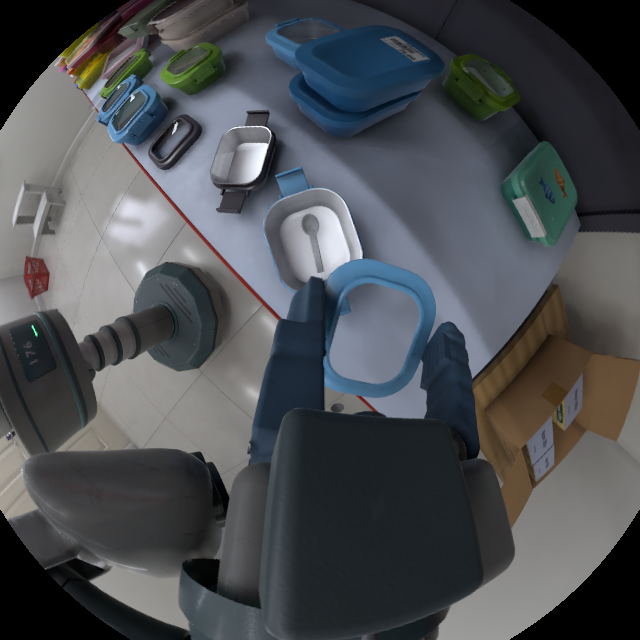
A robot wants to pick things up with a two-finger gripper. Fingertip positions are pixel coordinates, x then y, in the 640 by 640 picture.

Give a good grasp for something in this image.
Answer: [[209, 188], [276, 190]]

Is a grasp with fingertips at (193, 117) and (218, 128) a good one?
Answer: No

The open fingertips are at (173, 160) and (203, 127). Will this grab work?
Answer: No

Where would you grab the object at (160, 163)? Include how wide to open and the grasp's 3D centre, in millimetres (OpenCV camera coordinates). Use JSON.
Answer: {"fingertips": [[155, 169], [199, 118]], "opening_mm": 90, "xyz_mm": [-191, -234, 187]}

